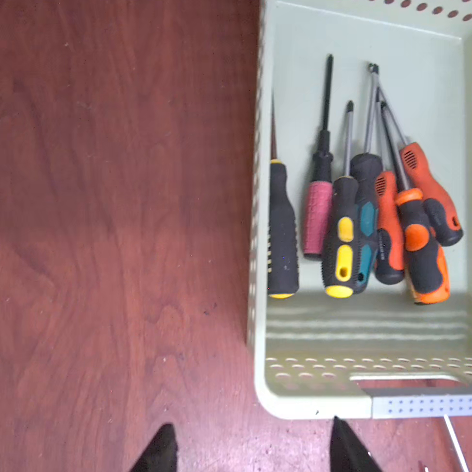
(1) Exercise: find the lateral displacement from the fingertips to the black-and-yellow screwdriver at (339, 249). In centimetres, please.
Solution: Estimate: 5.5 centimetres to the right.
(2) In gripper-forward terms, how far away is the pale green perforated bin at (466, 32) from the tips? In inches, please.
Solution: Roughly 11.3 inches.
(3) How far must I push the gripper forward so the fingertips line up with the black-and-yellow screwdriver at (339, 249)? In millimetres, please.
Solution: About 132 millimetres.
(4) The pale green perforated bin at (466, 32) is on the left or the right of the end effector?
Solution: Right for the pale green perforated bin at (466, 32).
